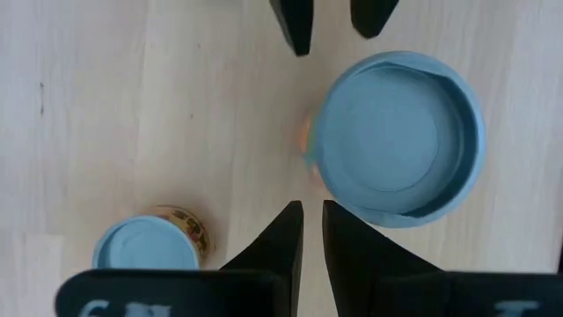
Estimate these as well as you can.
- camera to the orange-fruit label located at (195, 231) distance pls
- 18.7 centimeters
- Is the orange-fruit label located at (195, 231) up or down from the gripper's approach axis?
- Down
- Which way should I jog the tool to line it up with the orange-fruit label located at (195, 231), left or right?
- Left
